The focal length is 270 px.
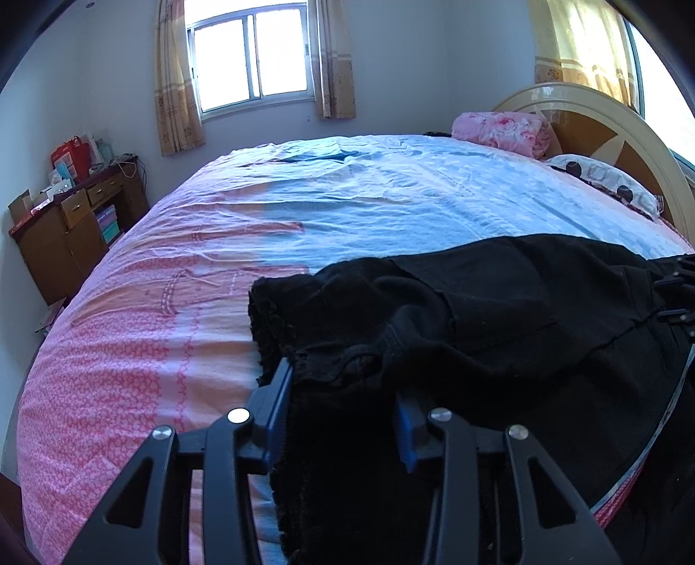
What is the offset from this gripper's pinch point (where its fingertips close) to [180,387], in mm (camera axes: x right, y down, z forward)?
(-103, 24, 13)

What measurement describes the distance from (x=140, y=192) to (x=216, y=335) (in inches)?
89.66

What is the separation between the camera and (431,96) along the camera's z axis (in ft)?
5.965

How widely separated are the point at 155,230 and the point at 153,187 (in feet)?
6.969

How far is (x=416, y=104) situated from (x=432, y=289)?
98.25 inches

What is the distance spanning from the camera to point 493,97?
52.46 inches

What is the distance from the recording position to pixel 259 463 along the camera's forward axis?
6.1cm

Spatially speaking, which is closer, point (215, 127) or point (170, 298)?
point (170, 298)

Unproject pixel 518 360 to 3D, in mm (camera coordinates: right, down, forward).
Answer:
(95, 33, 117)

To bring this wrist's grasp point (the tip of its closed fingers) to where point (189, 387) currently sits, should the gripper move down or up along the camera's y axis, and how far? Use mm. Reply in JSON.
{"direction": "down", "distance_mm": 23}

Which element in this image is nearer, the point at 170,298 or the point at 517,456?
the point at 517,456

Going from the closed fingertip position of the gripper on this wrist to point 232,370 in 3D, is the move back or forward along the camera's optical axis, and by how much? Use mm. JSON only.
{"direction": "forward", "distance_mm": 27}

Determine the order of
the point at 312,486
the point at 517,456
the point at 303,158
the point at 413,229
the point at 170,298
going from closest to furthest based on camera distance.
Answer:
the point at 517,456
the point at 312,486
the point at 170,298
the point at 413,229
the point at 303,158

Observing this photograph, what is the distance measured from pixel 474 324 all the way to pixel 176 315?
8.43 inches

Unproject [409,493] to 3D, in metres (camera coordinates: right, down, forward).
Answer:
(0.029, 0.083, 0.088)

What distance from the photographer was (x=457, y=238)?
0.921ft

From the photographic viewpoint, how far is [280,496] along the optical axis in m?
0.086

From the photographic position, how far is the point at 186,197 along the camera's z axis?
0.393 metres

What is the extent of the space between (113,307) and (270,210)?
0.242 m

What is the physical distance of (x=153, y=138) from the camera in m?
1.493

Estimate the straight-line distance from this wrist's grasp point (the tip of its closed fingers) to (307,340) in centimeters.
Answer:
2.2

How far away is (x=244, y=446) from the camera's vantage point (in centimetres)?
6.6

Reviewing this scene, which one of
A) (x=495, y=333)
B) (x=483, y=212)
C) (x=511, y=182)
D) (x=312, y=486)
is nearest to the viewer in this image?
(x=312, y=486)

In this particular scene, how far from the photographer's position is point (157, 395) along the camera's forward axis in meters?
0.137

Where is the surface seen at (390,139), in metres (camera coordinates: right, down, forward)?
(0.240, -0.756, 1.101)

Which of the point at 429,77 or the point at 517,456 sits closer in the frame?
the point at 517,456

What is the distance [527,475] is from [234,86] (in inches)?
98.02
